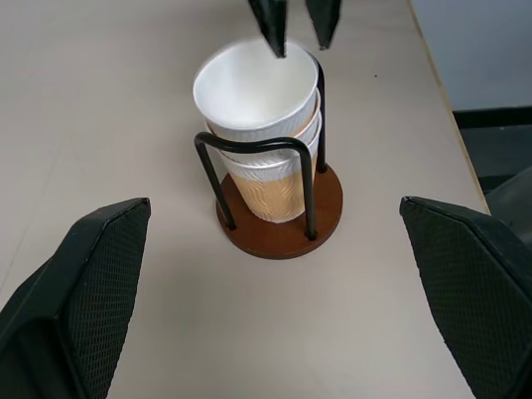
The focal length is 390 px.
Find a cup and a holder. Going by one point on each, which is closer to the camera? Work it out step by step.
Cup: pixel (253, 94), depth ≈ 25.3 cm
Holder: pixel (262, 238), depth ≈ 29.7 cm
Comparison: 25.3 < 29.7
Closer: cup
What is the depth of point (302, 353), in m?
0.252
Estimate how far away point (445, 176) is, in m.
0.306
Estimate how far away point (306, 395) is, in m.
0.239
